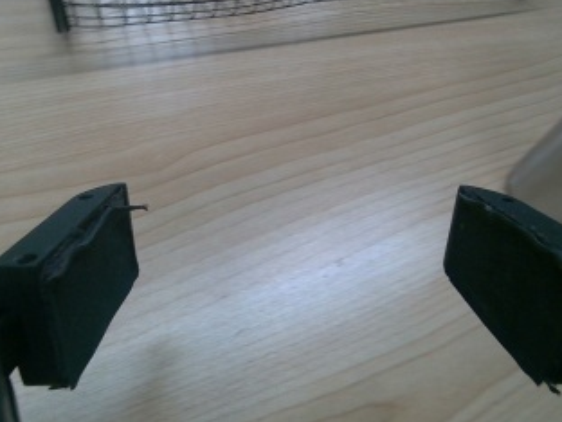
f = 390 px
Estimate depth: pixel (359, 96). Answer: 248 mm
Tell me which of pixel (344, 406) and pixel (188, 44) sits nearer to the lens. Answer: pixel (344, 406)
Depth reading at pixel (4, 186)? Answer: 177 mm
Compute the norm of the vector from pixel (4, 186) to pixel (344, 406). Answer: 178 mm
Tell me: pixel (368, 174) or pixel (206, 330), which is nearer the camera? Answer: pixel (206, 330)
